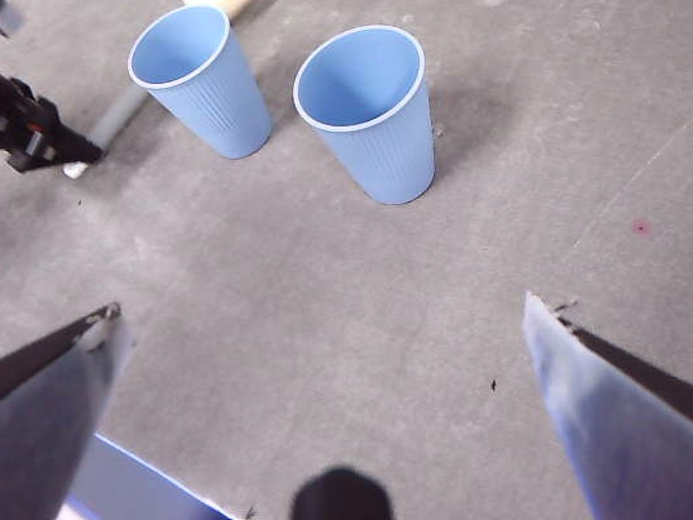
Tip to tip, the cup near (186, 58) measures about 121 mm.
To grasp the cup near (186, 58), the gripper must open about 70 mm.
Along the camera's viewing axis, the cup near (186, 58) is 469 mm out.
